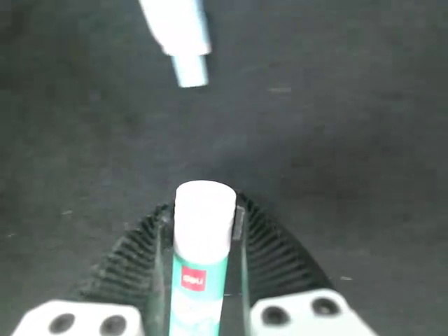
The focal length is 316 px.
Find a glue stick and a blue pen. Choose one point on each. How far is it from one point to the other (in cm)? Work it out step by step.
Glue stick: pixel (202, 281), depth ≈ 12.0 cm
Blue pen: pixel (182, 42), depth ≈ 10.5 cm
Gap across the image ≈ 8.5 cm
Depth gap = 12.0 - 10.5 = 1.5 cm
Distance = √(gap across the image² + depth gap²) = √(8.5² + 1.5²) = 8.6 cm
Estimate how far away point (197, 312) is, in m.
0.125
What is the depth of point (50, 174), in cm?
13.5
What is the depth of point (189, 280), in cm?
12.1
